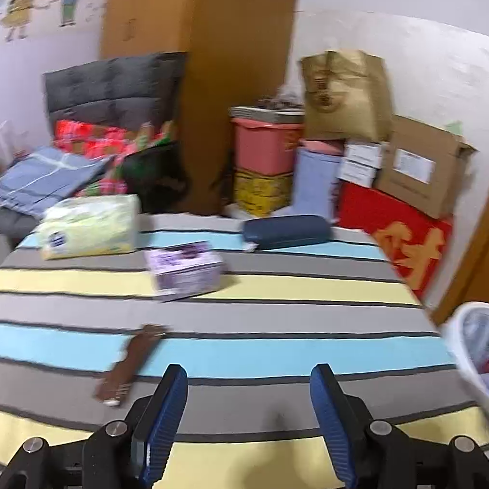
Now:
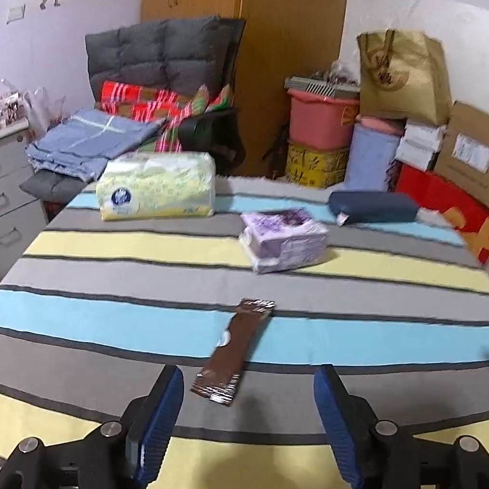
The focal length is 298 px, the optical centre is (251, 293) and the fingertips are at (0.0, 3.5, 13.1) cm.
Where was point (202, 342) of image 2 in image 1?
[106, 359]
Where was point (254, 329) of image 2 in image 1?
[147, 348]
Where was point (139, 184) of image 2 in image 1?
[71, 228]
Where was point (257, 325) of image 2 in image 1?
[149, 345]
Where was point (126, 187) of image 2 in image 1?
[61, 231]
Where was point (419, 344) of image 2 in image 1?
[306, 357]
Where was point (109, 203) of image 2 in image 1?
[48, 245]
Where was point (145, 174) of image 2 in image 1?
[76, 219]
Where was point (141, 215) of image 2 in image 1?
[74, 254]
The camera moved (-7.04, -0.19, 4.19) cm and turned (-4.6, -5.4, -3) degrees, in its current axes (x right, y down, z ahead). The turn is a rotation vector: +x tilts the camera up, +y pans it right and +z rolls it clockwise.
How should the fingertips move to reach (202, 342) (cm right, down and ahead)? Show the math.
Same point in image 1: (106, 359)
Lens distortion: too large to triangulate
Depth by eye ≈ 20.4 cm
Right of the camera = (x - centre x) × depth / focal length = (202 - 251) × 20.4 / 298 = -3.4 cm
Down from the camera = (y - centre y) × depth / focal length = (342 - 293) × 20.4 / 298 = 3.4 cm
From the fingertips = (right, down, depth) - fingertips = (-3.4, 3.4, 20.4) - (0.0, 3.5, 13.1) = (-3.4, -0.1, 7.3) cm
Between the fingers? no
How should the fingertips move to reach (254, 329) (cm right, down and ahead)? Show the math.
Same point in image 1: (147, 348)
Lens distortion: too large to triangulate
Depth by eye ≈ 20.8 cm
Right of the camera = (x - centre x) × depth / focal length = (254 - 251) × 20.8 / 298 = 0.2 cm
Down from the camera = (y - centre y) × depth / focal length = (329 - 293) × 20.8 / 298 = 2.5 cm
From the fingertips = (right, down, depth) - fingertips = (0.2, 2.5, 20.8) - (0.0, 3.5, 13.1) = (0.2, -1.0, 7.7) cm
Between the fingers? no
